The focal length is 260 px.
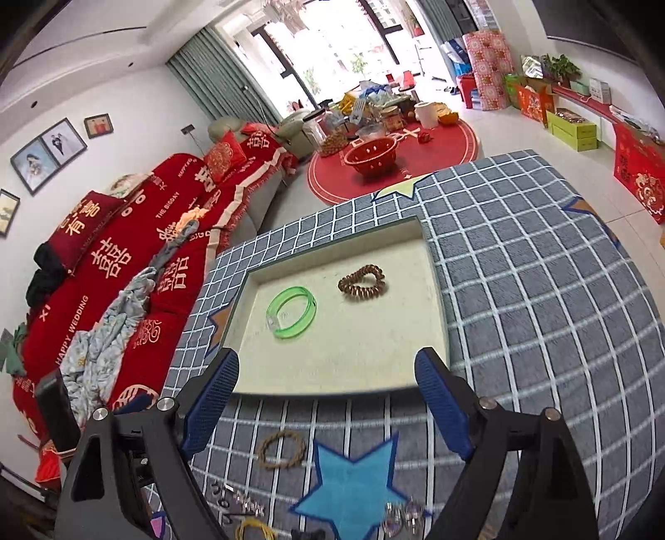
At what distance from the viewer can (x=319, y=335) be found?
0.305 m

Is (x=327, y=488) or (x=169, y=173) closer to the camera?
(x=327, y=488)

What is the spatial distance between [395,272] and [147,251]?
163.7 centimetres

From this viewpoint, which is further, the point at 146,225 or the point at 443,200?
the point at 146,225

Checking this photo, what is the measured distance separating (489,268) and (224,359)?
10.77 inches

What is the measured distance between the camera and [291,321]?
34.2cm

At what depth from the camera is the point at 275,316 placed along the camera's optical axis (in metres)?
0.357

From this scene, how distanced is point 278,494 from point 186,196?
209.8cm

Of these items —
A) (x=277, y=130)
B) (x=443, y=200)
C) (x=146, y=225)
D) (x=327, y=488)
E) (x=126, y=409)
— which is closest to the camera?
(x=327, y=488)

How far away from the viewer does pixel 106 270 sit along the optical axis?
3.629 feet

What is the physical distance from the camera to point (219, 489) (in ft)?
0.731

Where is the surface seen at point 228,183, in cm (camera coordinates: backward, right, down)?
(-159.5, -67.3, -69.8)

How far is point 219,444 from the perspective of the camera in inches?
10.59

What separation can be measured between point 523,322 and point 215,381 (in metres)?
0.253

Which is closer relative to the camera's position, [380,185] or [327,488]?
[327,488]

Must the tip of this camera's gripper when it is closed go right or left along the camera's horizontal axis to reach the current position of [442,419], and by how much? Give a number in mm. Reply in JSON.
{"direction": "right", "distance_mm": 42}

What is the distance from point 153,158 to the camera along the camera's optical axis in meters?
1.854

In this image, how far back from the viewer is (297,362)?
11.60 inches

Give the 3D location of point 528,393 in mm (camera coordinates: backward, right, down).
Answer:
(-151, 172, 93)

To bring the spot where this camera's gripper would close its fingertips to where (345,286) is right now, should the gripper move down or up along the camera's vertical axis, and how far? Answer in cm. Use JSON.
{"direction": "up", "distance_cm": 3.4}

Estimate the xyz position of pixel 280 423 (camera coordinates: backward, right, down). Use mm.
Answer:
(-254, -51, 157)

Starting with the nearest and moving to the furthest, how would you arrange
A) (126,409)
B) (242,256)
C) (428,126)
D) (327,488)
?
(327,488), (126,409), (242,256), (428,126)

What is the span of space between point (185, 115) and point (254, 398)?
341.1 cm

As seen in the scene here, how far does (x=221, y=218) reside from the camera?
1307mm

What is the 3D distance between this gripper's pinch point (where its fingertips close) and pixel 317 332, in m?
0.182

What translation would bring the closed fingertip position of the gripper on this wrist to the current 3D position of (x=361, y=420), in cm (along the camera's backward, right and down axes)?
(-8.8, 3.3, 9.3)

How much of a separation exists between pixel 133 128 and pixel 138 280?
6.354 feet
